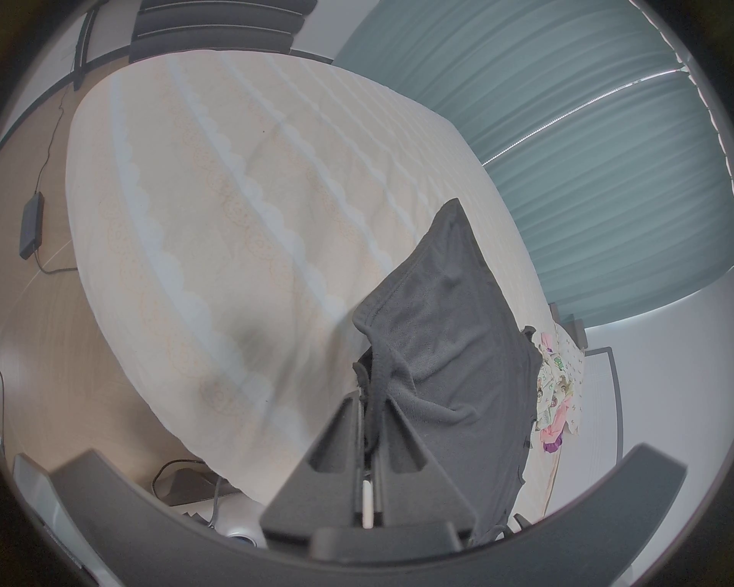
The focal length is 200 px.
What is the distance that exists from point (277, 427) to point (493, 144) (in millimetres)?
1803

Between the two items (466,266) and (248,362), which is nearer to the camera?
(248,362)

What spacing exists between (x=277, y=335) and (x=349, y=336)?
0.053 meters

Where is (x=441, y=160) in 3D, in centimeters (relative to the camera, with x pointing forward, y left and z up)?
(43.0, -19.0, 33.9)

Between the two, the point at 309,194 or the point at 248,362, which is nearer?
the point at 248,362

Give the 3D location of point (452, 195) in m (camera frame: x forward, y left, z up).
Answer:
(0.379, -0.184, 0.210)

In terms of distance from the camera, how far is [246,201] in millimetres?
122

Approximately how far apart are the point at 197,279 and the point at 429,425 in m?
0.210

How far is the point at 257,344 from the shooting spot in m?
0.107

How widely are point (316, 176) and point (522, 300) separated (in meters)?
0.671

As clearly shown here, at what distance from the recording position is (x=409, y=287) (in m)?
0.186

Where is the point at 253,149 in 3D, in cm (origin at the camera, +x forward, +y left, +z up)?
(13.4, 9.8, 12.5)

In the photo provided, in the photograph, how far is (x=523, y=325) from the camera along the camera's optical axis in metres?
0.472

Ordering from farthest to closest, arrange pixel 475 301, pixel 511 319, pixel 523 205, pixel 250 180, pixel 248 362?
pixel 523 205 > pixel 511 319 > pixel 475 301 > pixel 250 180 > pixel 248 362

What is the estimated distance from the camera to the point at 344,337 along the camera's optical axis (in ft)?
0.469

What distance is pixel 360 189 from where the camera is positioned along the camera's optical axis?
200 millimetres

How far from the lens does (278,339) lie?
11.5cm

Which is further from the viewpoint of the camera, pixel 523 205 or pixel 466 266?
pixel 523 205

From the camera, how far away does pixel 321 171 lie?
6.81 inches

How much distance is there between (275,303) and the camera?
120 millimetres

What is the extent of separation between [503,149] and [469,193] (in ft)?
3.862

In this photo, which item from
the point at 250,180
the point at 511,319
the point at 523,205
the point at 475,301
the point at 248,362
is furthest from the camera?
the point at 523,205

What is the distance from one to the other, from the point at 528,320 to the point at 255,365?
737mm
